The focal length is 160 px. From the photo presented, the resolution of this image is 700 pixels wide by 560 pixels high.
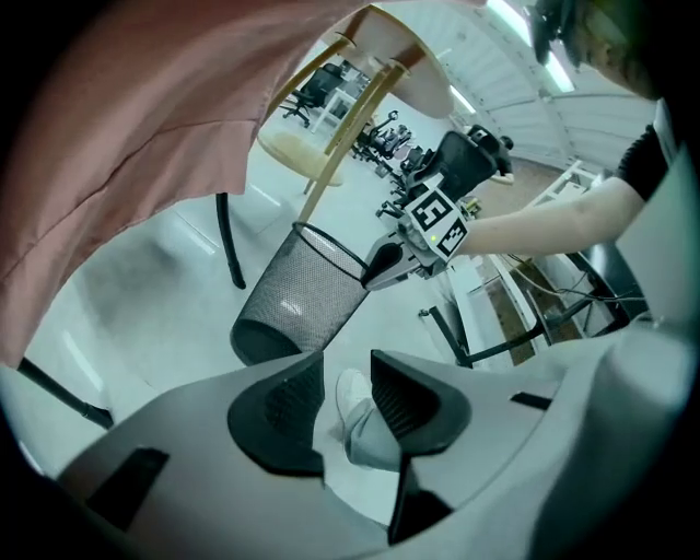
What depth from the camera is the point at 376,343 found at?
65.3 centimetres

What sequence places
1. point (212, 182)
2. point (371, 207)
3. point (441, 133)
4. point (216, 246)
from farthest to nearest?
point (441, 133) → point (371, 207) → point (216, 246) → point (212, 182)

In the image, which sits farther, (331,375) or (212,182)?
(331,375)

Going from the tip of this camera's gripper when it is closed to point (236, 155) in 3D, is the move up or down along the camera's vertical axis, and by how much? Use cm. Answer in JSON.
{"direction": "up", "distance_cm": 21.9}

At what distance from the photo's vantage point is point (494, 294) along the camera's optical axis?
149.4cm

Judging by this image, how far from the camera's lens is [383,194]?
219.3 cm

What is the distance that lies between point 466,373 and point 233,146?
31.6 centimetres

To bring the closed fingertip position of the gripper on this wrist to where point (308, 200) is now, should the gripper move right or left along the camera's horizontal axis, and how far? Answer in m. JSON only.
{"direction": "left", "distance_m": 0.134}

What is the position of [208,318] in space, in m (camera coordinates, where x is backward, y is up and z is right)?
(-0.339, -0.109, -0.356)

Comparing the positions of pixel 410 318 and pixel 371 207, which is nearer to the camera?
pixel 410 318

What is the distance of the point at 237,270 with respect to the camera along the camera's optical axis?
1.317 feet

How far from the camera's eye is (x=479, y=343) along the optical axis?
0.996m

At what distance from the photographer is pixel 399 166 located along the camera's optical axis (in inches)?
138.05

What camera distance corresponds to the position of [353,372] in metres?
0.479

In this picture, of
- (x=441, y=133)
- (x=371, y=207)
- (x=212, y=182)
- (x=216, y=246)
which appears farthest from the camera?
(x=441, y=133)

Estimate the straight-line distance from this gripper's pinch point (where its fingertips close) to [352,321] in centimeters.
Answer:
55.1

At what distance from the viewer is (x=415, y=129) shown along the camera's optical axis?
10.033 ft

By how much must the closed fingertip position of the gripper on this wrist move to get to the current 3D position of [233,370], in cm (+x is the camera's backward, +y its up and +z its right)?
(-20.8, -17.3, -28.4)

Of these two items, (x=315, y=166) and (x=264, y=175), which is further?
(x=264, y=175)

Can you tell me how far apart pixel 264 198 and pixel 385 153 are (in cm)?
354.4

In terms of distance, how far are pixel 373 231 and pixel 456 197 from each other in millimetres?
753

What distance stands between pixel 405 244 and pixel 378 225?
117.9cm

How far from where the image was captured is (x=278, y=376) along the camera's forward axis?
0.078m

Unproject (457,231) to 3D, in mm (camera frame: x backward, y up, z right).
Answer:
(-215, 67, 163)

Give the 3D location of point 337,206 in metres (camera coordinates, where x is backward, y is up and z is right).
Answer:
(-1.100, 0.491, -0.076)

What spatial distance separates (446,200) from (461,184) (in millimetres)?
1252

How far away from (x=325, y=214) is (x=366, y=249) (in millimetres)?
331
